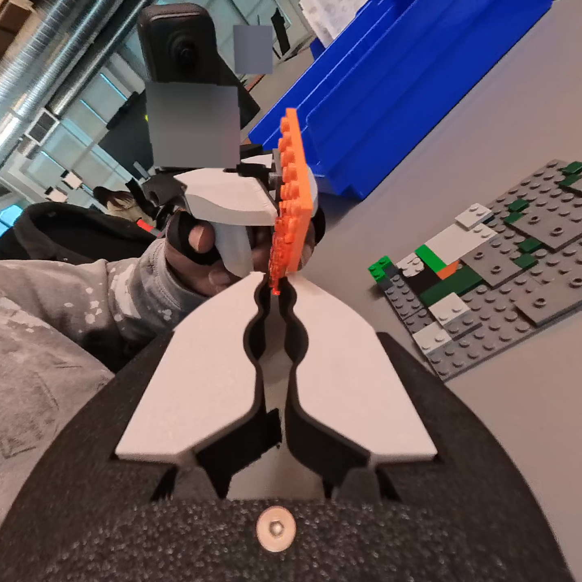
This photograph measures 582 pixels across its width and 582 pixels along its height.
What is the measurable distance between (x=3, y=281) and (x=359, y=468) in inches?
14.96

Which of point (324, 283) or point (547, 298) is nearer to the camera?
point (547, 298)

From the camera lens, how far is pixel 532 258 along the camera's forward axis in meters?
0.176

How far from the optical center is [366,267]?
270 mm

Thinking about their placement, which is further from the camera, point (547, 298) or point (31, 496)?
point (547, 298)

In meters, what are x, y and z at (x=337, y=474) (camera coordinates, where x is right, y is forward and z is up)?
(0.010, 0.070, -0.040)

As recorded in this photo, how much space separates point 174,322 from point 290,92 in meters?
0.354

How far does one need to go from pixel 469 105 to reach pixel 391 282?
218 millimetres

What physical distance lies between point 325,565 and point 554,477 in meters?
0.122

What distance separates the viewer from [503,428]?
140mm

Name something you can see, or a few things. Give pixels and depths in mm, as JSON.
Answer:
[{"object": "grey baseplate", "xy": [545, 272], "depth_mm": 170}]

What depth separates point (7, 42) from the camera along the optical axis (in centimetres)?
388.3

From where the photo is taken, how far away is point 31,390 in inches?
9.07

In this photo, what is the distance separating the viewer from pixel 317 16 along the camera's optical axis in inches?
24.25

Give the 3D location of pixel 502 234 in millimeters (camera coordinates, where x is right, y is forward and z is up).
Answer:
(125, 202, 33)

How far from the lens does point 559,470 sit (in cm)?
12.1

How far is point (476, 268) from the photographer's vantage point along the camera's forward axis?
0.194m

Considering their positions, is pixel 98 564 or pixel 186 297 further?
pixel 186 297
